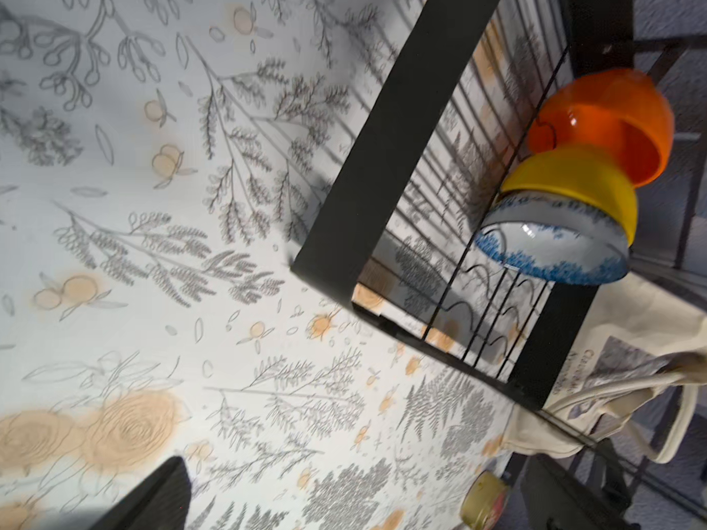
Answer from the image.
which closer to hand, the yellow bowl near (578,171) or the dish rack near (509,30): The yellow bowl
the orange bowl near (612,112) forward offset from the gripper tips along the gripper's axis: 8.4 inches
tool-frame planar end effector move to the orange bowl near (612,112): Right by 7.5 inches; up by 2.9 inches
